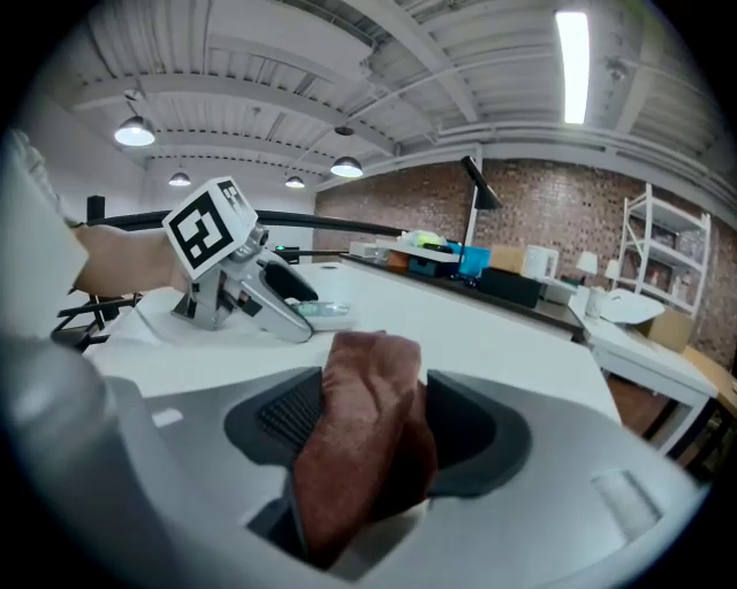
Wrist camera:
<question>For this photo, is the remote at x=317, y=306 or pixel x=437, y=175 closer to the camera?</question>
<answer>The remote at x=317, y=306.</answer>
<question>For pixel x=271, y=191 and pixel x=244, y=306, which is farther from the camera?</question>
<answer>Pixel x=271, y=191.</answer>
<question>Pixel x=388, y=174 vs pixel x=394, y=315, which is nearer the lens?</question>
<answer>Pixel x=394, y=315.</answer>
<question>How much is the distance from pixel x=437, y=175 to pixel x=297, y=345, in mm? Roughly is fine. Spell it out.</question>
<answer>Three thousand five hundred seventy-nine millimetres.</answer>
<question>i need the depth for pixel x=468, y=253
Measure in mm. Roughly is fine. Spell it out.</question>
<answer>Eight hundred forty-five millimetres.</answer>
<question>Please estimate how far pixel x=468, y=253 lies from the remote at x=317, y=306. Measure in mm. Roughly is fine. Spell it out.</question>
<answer>Eight hundred ninety-seven millimetres.</answer>
<question>Estimate the camera's range to pixel x=297, y=345. Measure in mm. Roughly is fine. Spell it out.</question>
<answer>One hundred seventy-six millimetres.</answer>
